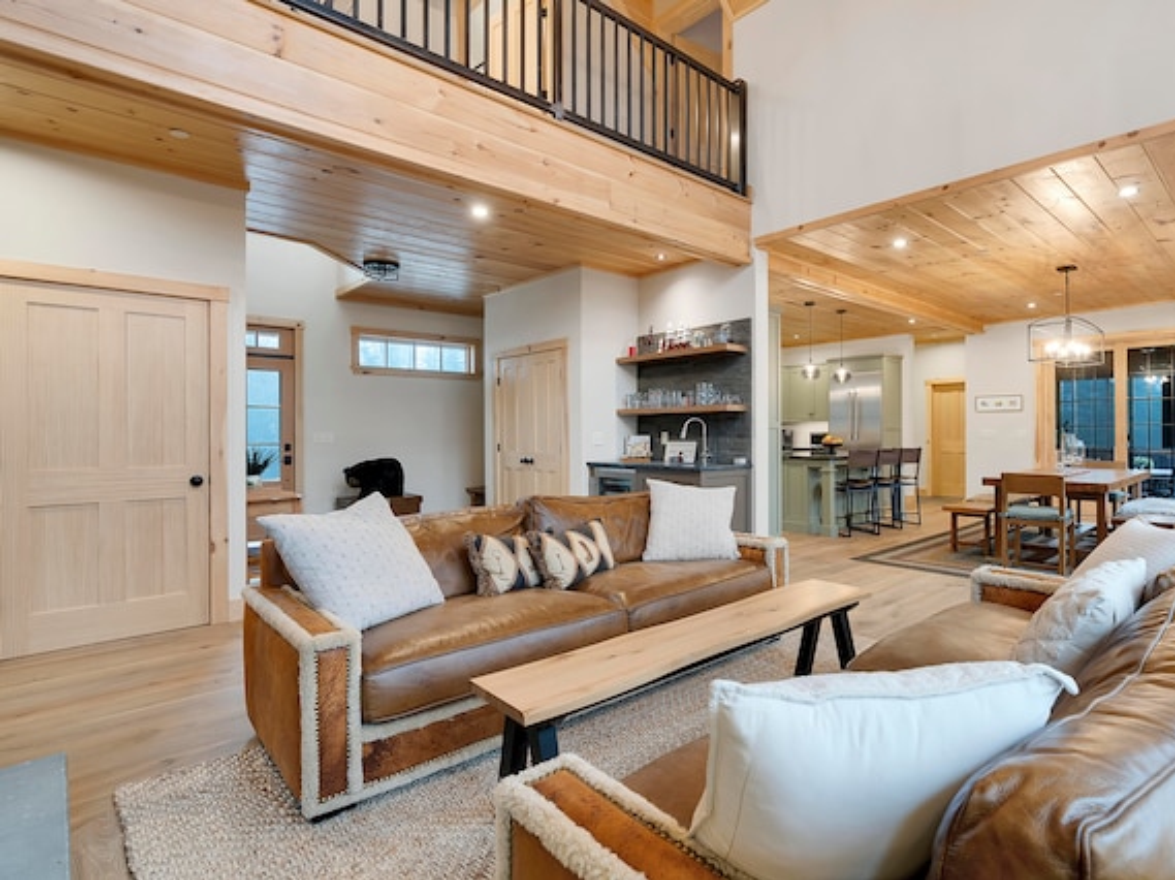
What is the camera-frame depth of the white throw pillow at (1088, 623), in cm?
138.5
